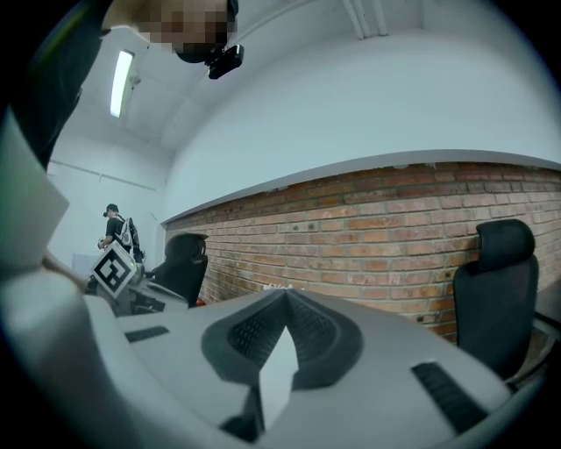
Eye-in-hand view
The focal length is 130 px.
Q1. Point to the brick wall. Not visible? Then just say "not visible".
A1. 376,229

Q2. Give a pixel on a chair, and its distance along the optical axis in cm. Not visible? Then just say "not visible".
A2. 184,262, 63 cm

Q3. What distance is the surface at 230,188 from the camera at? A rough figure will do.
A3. 83 cm

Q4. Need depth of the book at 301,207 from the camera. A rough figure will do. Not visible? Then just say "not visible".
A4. not visible

